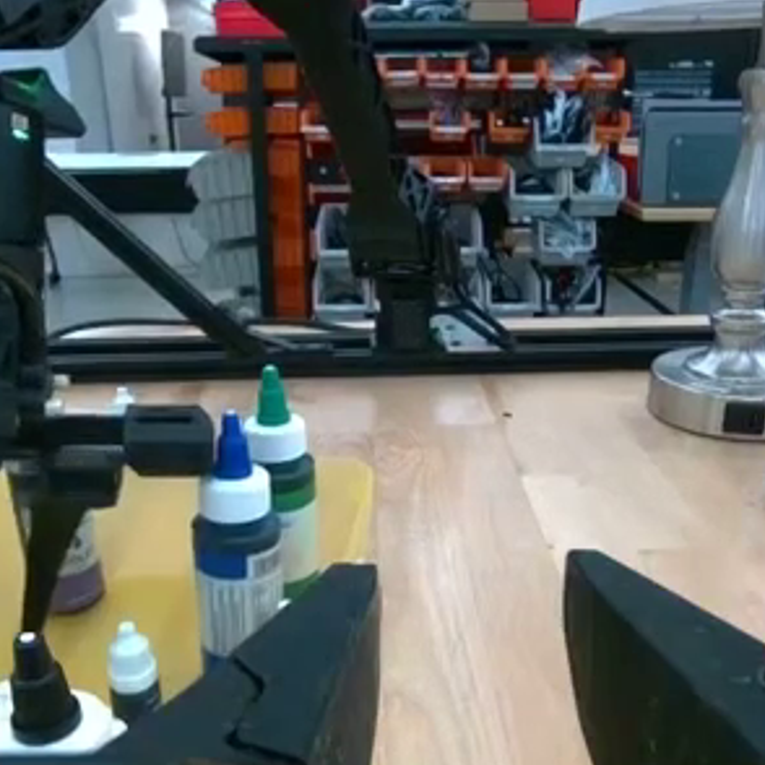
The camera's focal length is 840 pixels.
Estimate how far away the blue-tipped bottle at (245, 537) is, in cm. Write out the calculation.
Actual size ~ 3.2 cm
Edges: (193, 541), (279, 536)
Size in the image = sqrt((279 - 193)**2 + (541 - 536)**2) = 86 px
Distance from the camera = focal length * actual size / size in the image = 840 * 3.2 / 86 = 31.3 cm
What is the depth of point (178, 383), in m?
0.729
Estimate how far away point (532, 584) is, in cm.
42.8
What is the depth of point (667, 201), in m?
2.204
